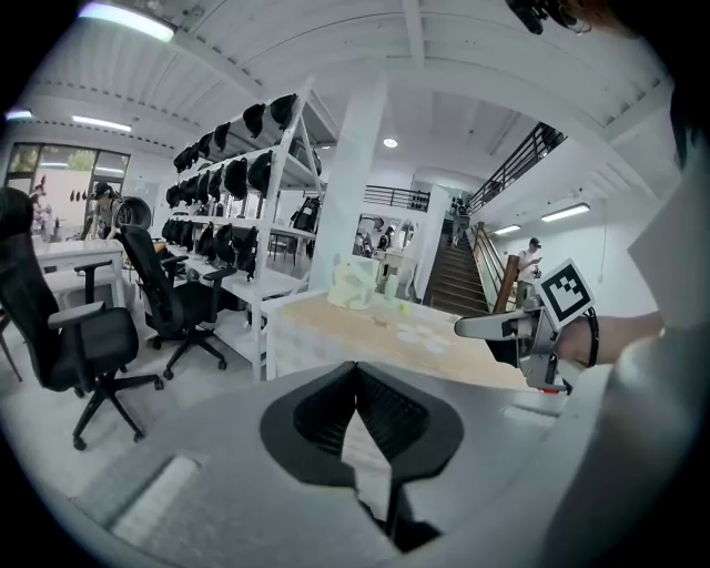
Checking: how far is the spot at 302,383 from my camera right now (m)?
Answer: Looks like 0.076 metres.
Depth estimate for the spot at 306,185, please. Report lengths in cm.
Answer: 130.8 centimetres, roughly.
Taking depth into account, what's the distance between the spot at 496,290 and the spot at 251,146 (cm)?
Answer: 448.5 centimetres or so.
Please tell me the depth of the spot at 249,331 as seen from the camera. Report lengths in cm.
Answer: Estimated at 120.9 centimetres.
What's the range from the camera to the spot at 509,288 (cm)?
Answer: The depth is 241.5 centimetres.
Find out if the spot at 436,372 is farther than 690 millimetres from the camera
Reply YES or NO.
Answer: NO.
